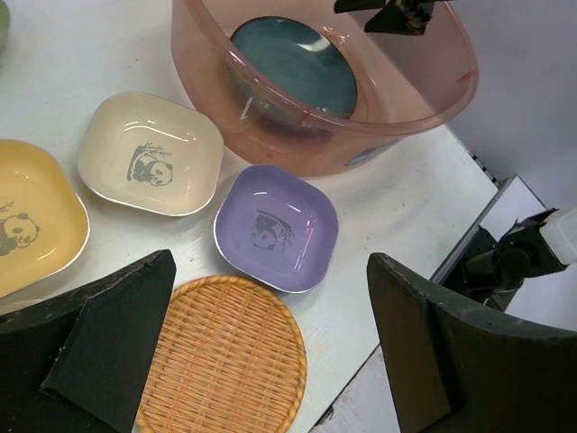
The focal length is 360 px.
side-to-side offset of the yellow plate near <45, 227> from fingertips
9.0 inches left.
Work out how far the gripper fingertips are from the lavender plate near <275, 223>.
roughly 11.8 inches
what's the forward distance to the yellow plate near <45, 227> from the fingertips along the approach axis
Approx. 5.1 inches.
